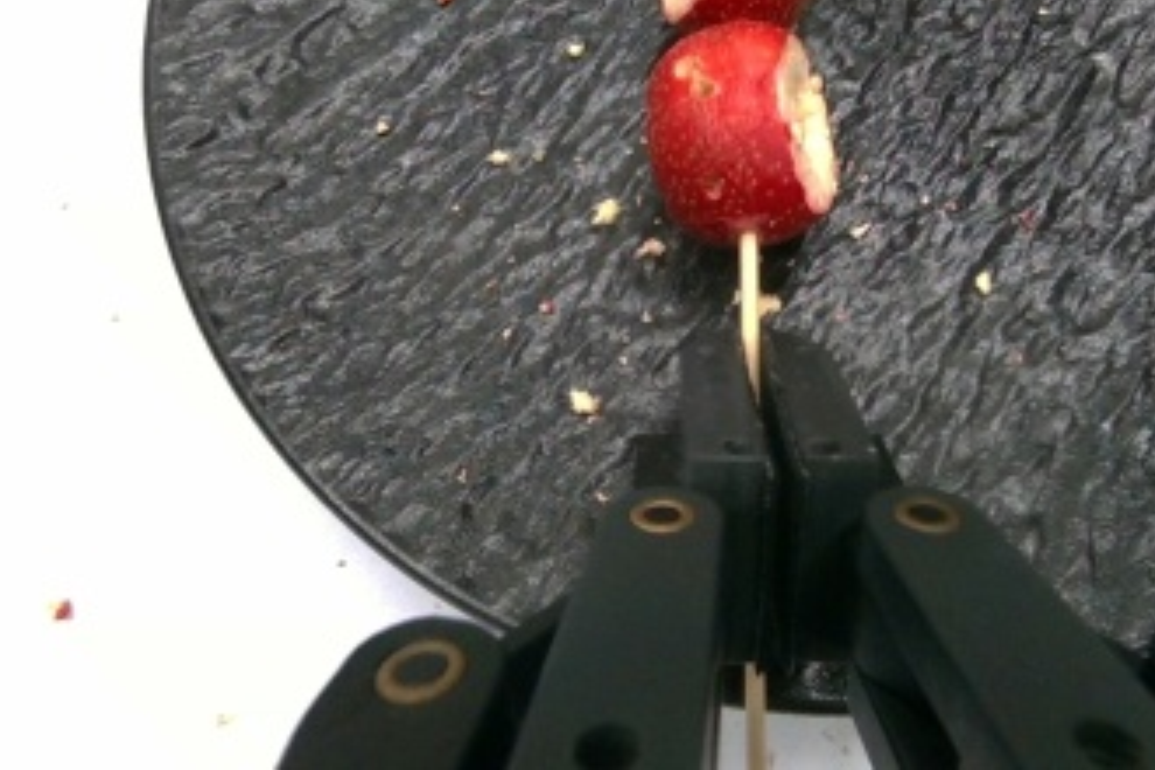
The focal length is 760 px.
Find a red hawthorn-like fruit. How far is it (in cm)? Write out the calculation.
Position in the image: (740, 152)
Edges: (742, 22), (742, 232)
Size in pixels = 232 - 22 = 210 px
Physical size ≈ 2.5 cm
Distance = focal length · physical size / size in pixels = 760 · 2.5 / 210 = 9.0 cm
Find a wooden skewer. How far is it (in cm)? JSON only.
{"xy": [750, 687], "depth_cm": 8.2}
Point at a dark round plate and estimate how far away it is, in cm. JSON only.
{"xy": [1121, 96], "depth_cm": 12.8}
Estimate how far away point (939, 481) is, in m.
0.11
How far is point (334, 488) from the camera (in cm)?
10.1
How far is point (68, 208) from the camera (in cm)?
13.4
